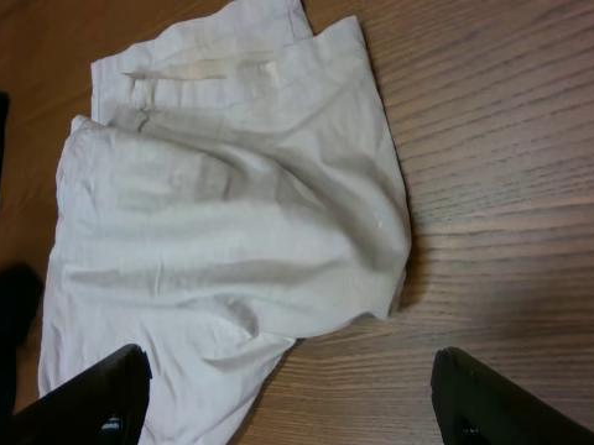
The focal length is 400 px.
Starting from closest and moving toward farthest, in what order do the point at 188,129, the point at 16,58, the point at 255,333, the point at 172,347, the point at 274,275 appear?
the point at 274,275 → the point at 255,333 → the point at 172,347 → the point at 188,129 → the point at 16,58

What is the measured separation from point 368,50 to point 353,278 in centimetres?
17.5

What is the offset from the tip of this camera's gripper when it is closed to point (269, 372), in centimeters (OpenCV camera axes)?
(-2.0, 8.2, 21.5)

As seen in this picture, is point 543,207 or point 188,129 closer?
point 543,207

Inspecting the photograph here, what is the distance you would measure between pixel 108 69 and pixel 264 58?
205 millimetres

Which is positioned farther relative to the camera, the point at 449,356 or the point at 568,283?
the point at 568,283

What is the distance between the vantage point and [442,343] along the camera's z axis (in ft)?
0.880

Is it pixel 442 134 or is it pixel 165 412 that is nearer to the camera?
pixel 442 134

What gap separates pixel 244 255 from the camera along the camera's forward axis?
0.271m

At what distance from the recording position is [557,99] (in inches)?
9.48

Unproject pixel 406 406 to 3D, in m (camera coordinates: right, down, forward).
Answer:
(0.076, 0.127, 0.278)

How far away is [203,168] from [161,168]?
38mm

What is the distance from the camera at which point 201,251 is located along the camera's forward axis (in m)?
0.292

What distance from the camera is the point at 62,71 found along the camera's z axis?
47.8cm

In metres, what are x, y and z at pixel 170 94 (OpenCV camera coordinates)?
(-0.124, -0.125, 0.388)

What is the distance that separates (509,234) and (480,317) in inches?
2.19

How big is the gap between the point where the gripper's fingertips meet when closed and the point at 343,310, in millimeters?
142

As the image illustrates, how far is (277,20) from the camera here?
33.5 centimetres

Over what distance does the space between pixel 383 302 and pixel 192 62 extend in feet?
0.949

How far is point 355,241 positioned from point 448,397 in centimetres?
16.1

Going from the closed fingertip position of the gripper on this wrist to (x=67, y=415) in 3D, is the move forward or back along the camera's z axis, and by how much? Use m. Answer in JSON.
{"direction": "back", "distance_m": 0.033}

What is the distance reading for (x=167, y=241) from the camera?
1.010 ft

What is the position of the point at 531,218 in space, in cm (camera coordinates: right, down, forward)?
(14.3, -0.3, 24.6)

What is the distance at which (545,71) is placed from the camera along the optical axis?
0.801ft

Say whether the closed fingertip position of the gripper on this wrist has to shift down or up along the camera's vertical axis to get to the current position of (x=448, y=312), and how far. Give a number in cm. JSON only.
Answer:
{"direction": "down", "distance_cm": 2.5}

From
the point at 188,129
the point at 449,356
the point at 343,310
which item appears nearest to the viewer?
the point at 449,356

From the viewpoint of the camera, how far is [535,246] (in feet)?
0.802
